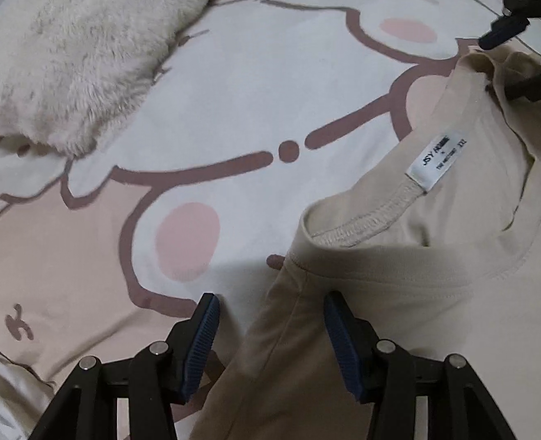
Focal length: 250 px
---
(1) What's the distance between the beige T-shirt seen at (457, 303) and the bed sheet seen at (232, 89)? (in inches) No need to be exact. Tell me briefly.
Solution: That's roughly 7 inches.
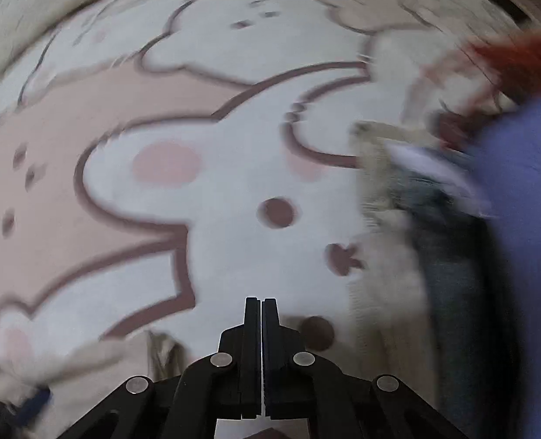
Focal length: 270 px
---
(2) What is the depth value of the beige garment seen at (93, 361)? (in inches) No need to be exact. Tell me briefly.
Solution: I'd estimate 6 inches.
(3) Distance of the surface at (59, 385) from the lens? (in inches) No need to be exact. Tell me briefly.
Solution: Its depth is about 5 inches.
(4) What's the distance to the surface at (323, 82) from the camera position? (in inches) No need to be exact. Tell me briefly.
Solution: The surface at (323, 82) sits about 9 inches away.
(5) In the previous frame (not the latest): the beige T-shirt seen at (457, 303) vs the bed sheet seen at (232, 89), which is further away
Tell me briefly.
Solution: Farther: the bed sheet
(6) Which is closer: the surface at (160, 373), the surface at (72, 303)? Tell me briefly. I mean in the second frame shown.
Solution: That would be the surface at (160, 373).
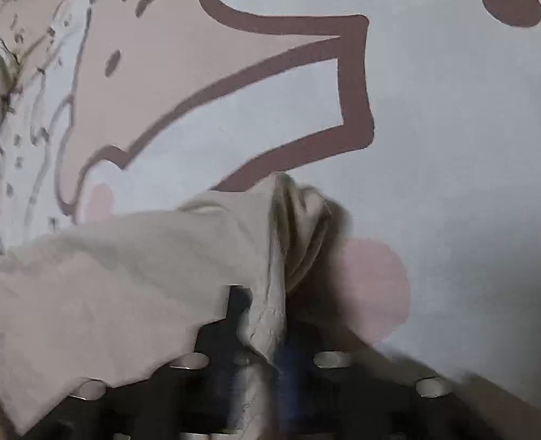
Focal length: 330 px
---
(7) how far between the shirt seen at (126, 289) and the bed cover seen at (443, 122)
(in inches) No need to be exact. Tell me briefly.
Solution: Straight line: 7 inches.
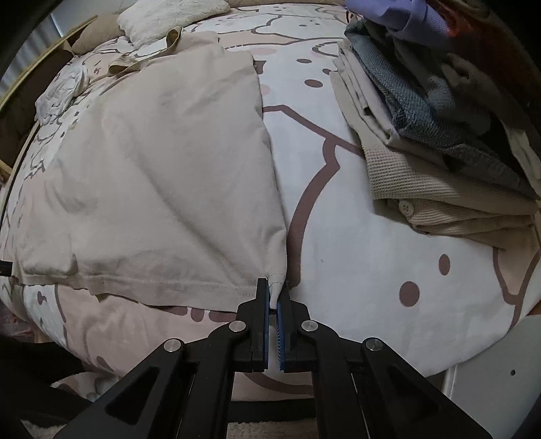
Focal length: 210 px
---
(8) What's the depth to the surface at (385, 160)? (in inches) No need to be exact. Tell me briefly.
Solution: It's about 5 inches away.
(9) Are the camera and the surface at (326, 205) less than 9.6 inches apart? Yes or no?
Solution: Yes
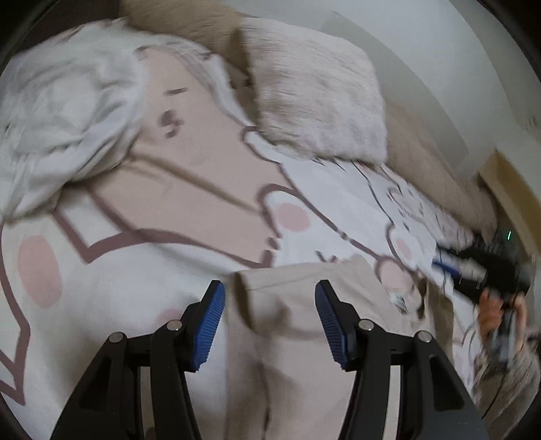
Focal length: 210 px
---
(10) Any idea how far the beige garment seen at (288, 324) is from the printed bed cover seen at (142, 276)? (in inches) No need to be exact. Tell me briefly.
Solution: I get 5 inches.
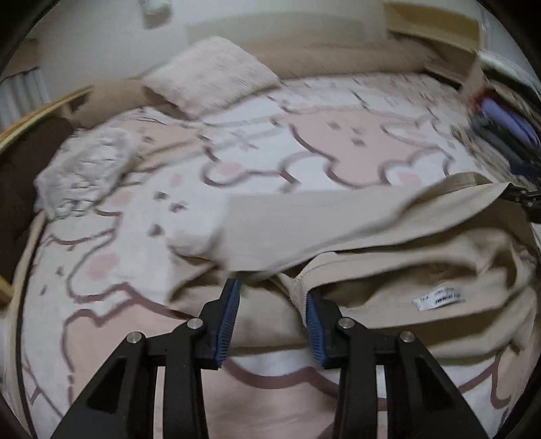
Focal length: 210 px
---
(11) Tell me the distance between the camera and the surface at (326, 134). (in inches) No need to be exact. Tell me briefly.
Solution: It's 14 inches away.
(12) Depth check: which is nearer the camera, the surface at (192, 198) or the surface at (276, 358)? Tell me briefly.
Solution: Closer: the surface at (276, 358)
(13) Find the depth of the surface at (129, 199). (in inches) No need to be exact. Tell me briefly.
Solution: It's 13 inches away.
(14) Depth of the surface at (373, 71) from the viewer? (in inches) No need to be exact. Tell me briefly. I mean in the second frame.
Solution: 9 inches, roughly.
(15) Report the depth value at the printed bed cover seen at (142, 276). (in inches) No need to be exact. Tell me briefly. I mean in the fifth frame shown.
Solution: Roughly 6 inches.
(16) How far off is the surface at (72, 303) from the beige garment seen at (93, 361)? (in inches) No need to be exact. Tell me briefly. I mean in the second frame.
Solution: About 2 inches, straight-line.
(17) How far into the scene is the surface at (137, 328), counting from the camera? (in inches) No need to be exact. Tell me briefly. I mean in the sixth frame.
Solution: 6 inches.
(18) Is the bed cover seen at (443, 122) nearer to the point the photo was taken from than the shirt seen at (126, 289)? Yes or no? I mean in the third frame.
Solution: Yes
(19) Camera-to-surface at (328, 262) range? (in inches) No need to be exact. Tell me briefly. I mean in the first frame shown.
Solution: The camera is 4 inches from the surface at (328, 262).
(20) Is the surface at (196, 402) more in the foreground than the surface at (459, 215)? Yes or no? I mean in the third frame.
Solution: Yes
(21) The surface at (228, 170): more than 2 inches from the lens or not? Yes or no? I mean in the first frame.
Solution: Yes
